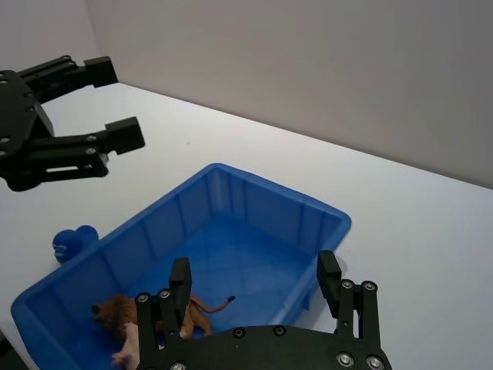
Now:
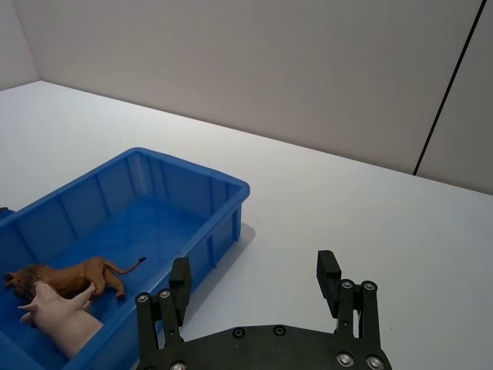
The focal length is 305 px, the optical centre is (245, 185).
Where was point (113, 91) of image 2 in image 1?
[178, 90]
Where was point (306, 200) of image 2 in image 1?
[403, 229]
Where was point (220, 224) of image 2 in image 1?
hidden
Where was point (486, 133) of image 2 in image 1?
out of view
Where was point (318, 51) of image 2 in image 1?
[424, 53]
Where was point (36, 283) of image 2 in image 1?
[126, 323]
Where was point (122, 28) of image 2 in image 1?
[194, 27]
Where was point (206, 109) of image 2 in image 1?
[277, 114]
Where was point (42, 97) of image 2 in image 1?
[110, 96]
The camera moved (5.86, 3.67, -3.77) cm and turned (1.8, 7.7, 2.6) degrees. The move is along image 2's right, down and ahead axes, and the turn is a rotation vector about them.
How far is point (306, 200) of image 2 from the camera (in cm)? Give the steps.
Match in image 1: (403, 229)
Lens distortion: small
Without the rotation = (403, 229) rotated by (-1.8, -7.7, -2.6) degrees = (357, 230)
Shift in x = 357 − 306 = 51 px
Pixels from centre = 357 − 245 = 112 px
Depth = (focal length × move right − pixels from centre × move ahead) / shift = (305 × 5.86 − 112 × (-3.77)) / 51 = (1787.3 − (-422.24)) / 51 = 2209.54 / 51 = 43.3 cm
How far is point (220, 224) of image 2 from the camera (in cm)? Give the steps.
Match in image 1: hidden, so can't triangulate
Estimated depth ≈ 29.7 cm
